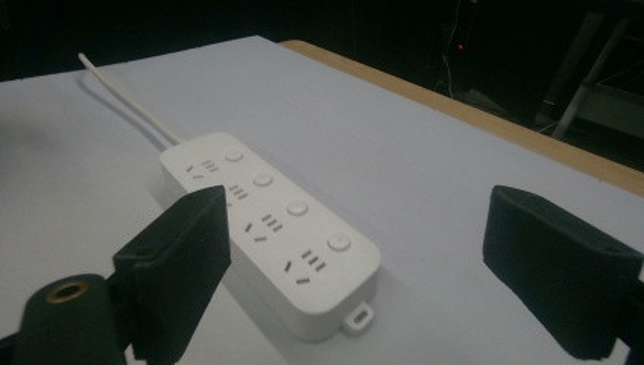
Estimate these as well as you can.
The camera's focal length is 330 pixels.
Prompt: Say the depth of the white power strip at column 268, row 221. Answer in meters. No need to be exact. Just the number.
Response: 0.23

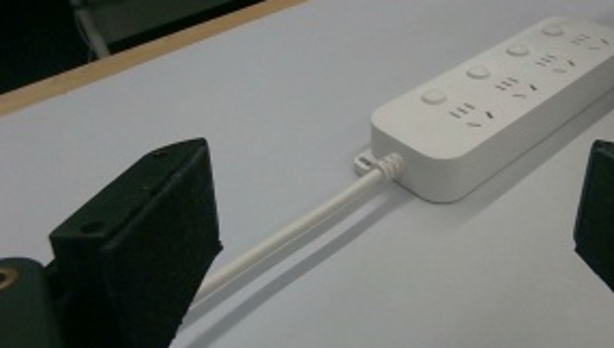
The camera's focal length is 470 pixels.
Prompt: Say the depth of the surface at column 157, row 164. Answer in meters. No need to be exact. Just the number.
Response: 0.10

